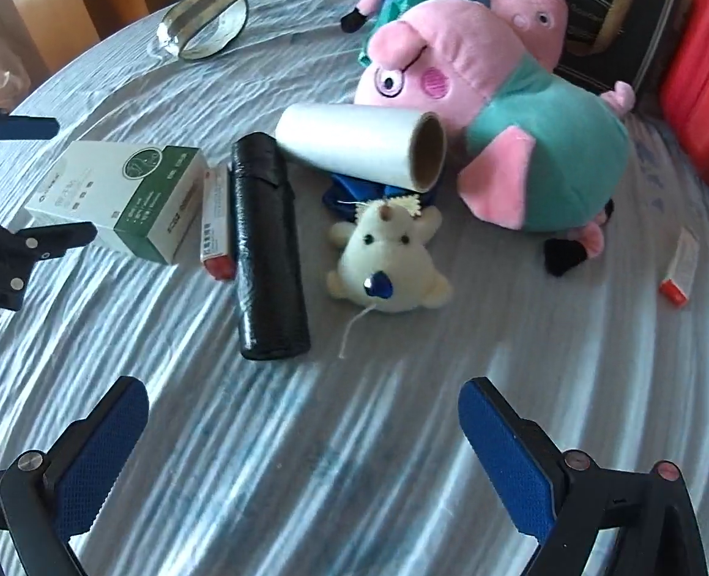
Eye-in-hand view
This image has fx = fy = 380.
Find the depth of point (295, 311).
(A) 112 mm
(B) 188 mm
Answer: B
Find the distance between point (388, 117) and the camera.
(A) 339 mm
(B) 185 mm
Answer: B
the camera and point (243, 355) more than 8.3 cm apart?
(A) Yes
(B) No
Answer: A
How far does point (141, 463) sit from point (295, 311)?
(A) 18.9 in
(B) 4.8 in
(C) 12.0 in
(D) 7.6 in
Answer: B
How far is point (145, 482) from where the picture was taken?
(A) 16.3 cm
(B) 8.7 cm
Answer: A
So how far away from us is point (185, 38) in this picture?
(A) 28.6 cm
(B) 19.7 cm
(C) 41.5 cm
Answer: A
